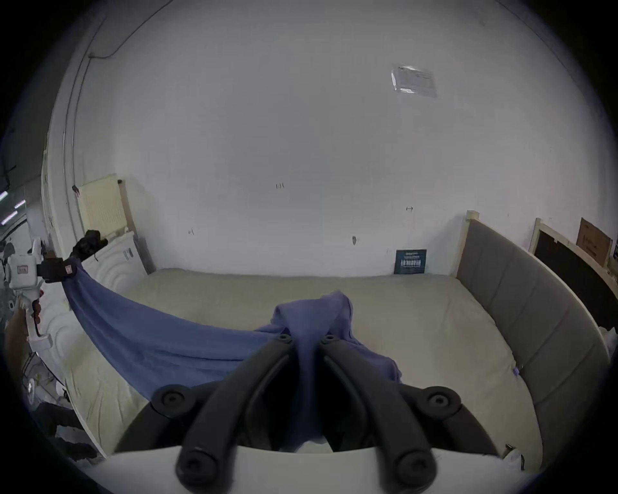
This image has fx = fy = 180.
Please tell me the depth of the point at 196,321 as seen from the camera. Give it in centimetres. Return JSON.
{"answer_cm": 65.2}
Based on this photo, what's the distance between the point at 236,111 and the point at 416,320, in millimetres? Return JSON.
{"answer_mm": 1192}
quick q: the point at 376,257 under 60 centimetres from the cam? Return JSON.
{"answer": false}
